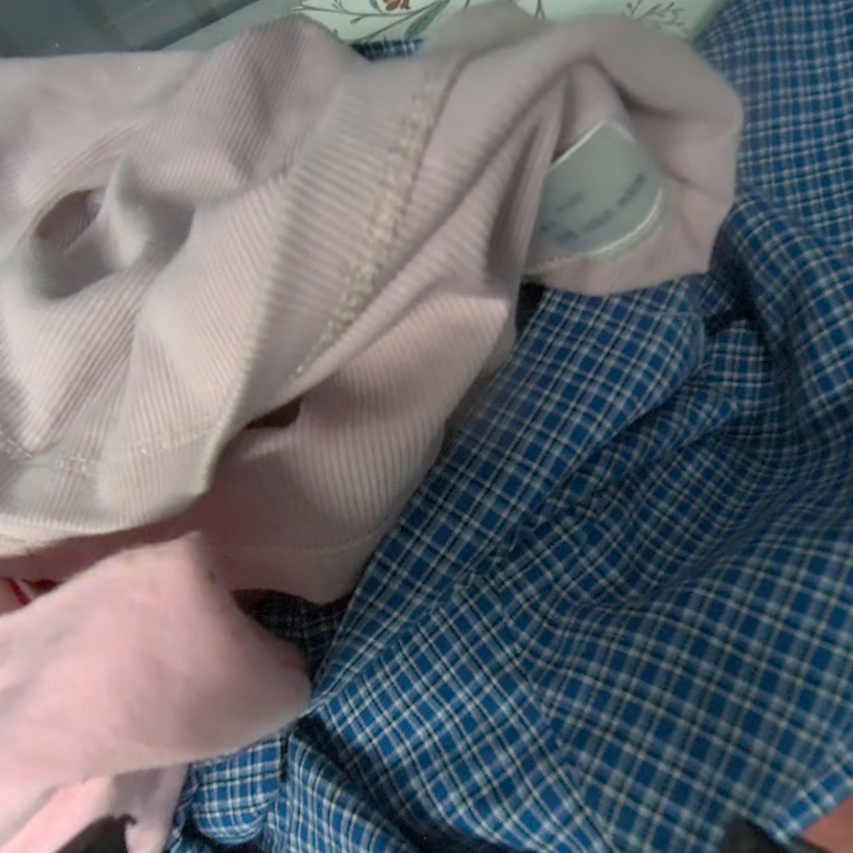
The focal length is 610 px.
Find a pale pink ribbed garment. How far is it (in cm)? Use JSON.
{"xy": [222, 235], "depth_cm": 10.6}
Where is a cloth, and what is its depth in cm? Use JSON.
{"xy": [670, 617], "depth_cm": 13.8}
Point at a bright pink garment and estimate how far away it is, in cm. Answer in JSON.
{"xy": [27, 724], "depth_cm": 10.6}
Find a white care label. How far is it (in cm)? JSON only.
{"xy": [597, 219], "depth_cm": 13.5}
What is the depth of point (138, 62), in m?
0.196
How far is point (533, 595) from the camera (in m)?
0.156
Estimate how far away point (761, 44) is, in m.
0.218
